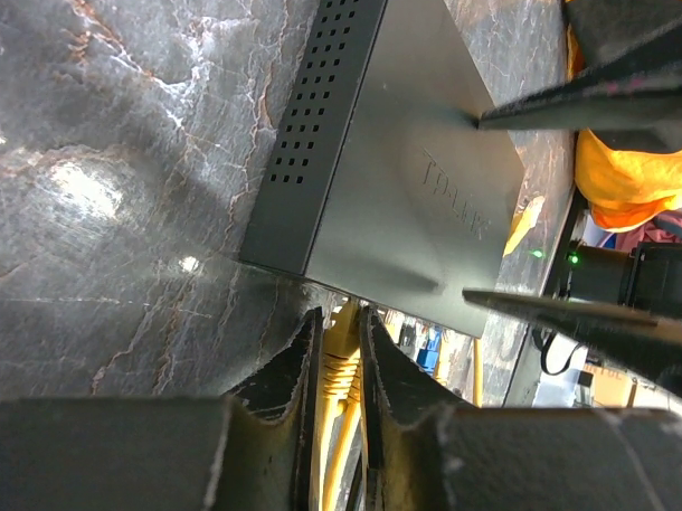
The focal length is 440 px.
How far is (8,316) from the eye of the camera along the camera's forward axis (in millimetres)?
82

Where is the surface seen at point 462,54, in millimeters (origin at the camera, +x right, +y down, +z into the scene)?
(43, -72, 156)

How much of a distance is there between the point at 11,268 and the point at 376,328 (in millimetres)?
84

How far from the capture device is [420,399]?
7.6 centimetres

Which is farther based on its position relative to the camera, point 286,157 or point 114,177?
point 286,157

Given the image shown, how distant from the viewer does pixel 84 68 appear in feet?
0.281

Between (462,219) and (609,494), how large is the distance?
162 mm

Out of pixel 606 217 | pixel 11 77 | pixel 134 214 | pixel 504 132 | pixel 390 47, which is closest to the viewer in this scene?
pixel 11 77

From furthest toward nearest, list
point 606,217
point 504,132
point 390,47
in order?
point 606,217 > point 504,132 > point 390,47

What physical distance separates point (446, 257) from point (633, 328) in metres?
0.070

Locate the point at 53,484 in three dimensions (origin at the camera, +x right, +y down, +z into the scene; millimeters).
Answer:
(-20, 16, 31)

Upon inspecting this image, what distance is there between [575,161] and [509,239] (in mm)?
301

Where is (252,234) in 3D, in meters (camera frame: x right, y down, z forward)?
(-0.025, -0.006, 0.123)

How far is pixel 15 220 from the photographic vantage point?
0.265 feet

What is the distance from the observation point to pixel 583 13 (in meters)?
0.333

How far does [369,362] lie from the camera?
107 millimetres

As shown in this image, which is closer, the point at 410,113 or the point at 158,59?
the point at 158,59

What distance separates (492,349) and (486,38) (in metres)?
0.227

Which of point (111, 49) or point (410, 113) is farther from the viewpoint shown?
point (410, 113)

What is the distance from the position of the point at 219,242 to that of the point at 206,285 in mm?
12

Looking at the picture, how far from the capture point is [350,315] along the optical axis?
14.2cm

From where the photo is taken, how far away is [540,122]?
167mm

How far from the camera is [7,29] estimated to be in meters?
0.076
